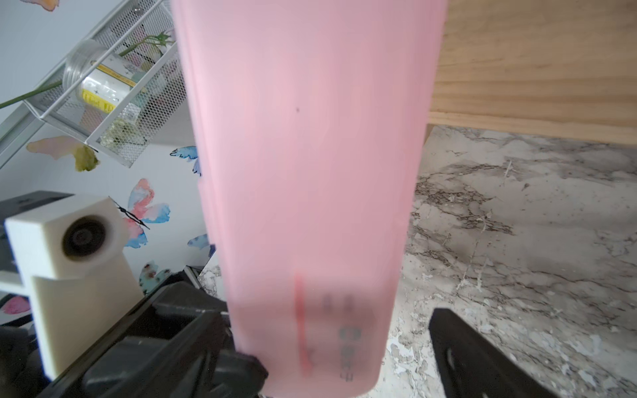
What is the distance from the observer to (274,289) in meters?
0.086

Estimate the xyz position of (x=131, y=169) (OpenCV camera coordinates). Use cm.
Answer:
(-41.1, -5.7, 48.5)

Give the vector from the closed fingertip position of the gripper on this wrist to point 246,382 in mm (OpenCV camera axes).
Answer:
(-34, 26, 4)

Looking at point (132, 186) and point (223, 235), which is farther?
point (132, 186)

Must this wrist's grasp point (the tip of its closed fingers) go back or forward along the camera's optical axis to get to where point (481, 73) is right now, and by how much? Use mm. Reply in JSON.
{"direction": "forward", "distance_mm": 97}

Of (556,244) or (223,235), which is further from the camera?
(556,244)

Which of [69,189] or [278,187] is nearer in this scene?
[278,187]

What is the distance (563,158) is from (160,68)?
1.970 ft

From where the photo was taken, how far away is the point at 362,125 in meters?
0.061

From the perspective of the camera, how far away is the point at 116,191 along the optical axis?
0.476 metres

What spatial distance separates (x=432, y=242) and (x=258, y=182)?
34.8cm

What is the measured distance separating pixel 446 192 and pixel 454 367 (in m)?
0.340

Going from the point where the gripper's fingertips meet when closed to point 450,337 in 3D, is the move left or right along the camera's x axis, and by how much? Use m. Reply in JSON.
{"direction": "right", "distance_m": 0.050}

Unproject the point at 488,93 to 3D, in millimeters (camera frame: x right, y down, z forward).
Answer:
(137, -79, 180)

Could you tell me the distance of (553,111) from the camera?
0.151 metres

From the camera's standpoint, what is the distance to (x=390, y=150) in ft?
0.208

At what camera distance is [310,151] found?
66 millimetres

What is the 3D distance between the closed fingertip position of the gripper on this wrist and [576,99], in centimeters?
21.0

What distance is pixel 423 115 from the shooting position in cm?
6.3

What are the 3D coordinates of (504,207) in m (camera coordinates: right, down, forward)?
(0.270, 0.013, 0.325)

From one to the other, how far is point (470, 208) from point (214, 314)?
37.8 centimetres

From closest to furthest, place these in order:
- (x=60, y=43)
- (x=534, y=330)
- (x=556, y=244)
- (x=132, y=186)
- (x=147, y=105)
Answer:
(x=534, y=330) < (x=556, y=244) < (x=147, y=105) < (x=60, y=43) < (x=132, y=186)

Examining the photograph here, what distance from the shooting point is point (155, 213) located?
53.8 cm

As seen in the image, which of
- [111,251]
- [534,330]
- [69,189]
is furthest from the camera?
[69,189]

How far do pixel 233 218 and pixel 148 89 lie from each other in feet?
1.214

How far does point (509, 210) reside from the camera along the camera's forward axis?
0.321 metres

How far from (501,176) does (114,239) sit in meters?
0.453
